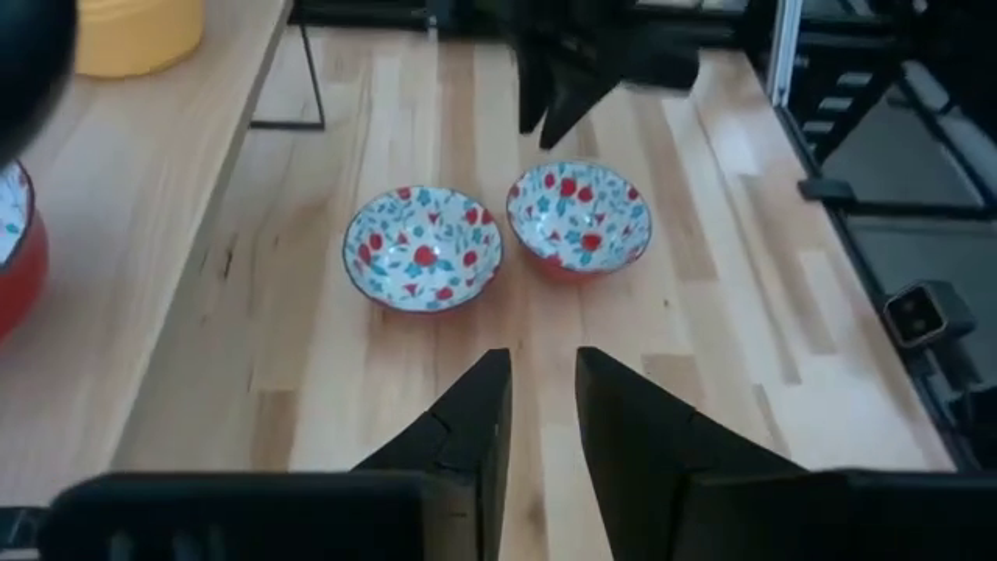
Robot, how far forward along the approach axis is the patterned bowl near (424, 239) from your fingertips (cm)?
roughly 32.5cm

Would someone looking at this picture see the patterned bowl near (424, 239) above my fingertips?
yes

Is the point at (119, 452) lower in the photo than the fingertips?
yes

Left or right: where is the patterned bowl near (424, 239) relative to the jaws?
left

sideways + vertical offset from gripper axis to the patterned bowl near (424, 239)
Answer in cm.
left: 7.8cm, down: 5.6cm

